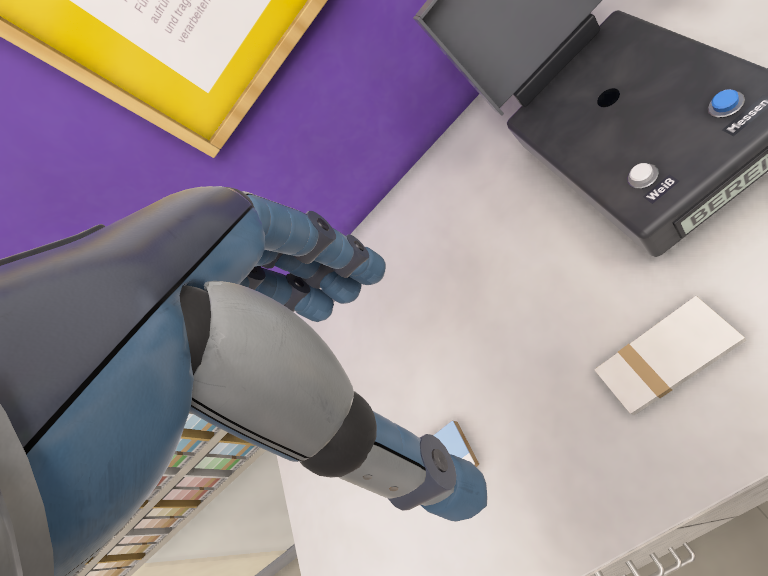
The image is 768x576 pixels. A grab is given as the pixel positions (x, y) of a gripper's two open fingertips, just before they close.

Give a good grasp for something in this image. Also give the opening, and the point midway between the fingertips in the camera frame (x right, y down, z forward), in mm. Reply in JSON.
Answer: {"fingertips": [[700, 119], [754, 89]], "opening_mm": 44, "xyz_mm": [319, -170, 416]}

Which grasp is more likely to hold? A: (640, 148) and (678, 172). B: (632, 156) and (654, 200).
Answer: B

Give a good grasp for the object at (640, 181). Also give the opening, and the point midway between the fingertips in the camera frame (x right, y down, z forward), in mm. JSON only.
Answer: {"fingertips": [[635, 161], [652, 193]], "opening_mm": 44, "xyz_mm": [259, -110, 446]}

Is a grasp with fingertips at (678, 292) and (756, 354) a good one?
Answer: No

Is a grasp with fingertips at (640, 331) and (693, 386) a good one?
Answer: Yes

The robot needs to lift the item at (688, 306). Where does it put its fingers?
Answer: [[637, 328], [697, 389]]

